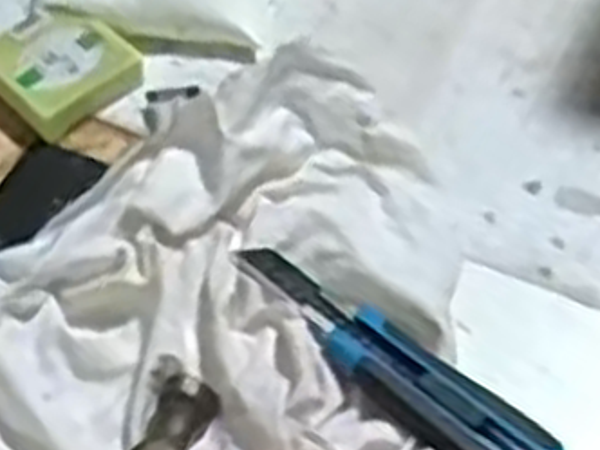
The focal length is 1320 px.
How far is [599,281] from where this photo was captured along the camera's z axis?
624 mm

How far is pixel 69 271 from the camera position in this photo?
22.57 inches

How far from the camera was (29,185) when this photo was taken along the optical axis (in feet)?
2.18

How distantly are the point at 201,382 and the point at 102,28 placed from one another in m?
0.23

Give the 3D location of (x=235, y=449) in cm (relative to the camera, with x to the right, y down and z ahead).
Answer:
(-2.6, 9.1, 53.3)

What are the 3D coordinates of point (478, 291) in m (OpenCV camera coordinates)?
(0.078, 0.030, 0.595)

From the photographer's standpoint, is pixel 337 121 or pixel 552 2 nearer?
pixel 337 121

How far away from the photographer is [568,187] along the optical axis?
0.66 meters

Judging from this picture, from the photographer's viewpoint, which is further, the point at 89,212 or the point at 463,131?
the point at 463,131

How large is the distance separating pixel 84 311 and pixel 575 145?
0.26 m

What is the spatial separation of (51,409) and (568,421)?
0.22 m

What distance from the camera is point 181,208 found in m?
0.59

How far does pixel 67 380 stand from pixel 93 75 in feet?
0.59

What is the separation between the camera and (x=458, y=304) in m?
0.59

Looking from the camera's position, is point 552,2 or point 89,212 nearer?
point 89,212

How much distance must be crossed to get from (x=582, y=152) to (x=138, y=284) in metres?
0.24

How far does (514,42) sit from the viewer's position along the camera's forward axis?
71.9 cm

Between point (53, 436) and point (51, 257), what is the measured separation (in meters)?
0.08

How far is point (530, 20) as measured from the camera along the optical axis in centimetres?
72.5

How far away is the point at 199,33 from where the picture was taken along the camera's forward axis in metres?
0.69

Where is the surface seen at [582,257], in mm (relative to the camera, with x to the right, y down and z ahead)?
(130, 15, 631)
